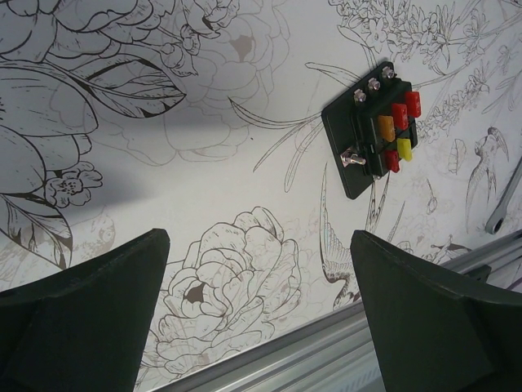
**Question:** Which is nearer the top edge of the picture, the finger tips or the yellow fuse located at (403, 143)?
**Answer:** the yellow fuse located at (403, 143)

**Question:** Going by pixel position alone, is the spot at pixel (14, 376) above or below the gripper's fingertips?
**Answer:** below

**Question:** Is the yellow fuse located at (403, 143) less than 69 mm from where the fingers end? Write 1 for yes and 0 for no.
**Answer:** 0

